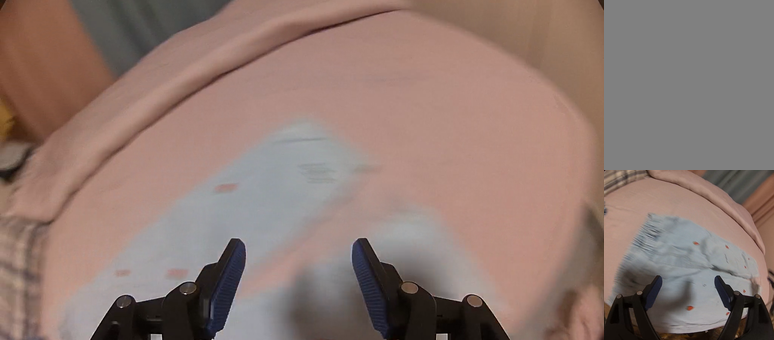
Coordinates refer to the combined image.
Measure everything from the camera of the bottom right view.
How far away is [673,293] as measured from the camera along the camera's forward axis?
0.465ft

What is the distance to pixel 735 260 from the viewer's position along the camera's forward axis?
289 mm

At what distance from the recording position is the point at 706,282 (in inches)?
7.33

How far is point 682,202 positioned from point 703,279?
326 mm

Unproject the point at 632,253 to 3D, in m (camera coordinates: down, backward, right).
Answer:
(-0.003, -0.137, -0.115)

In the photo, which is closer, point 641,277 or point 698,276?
point 641,277

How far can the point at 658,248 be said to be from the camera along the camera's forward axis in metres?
0.17

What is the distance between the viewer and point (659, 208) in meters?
0.22

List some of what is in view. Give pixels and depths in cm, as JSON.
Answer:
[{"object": "bed", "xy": [676, 204], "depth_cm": 27.6}]

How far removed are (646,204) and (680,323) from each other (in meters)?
0.35

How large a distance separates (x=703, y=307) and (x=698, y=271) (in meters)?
0.09

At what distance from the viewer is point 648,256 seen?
0.15 metres

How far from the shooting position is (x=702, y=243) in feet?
0.79

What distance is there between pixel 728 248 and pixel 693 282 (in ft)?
0.71

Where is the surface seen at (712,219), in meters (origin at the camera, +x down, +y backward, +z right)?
(-0.170, -0.349, 0.114)

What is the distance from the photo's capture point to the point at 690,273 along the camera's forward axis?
177 millimetres

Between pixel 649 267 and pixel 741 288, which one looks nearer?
pixel 649 267

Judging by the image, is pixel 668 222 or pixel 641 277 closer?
pixel 641 277
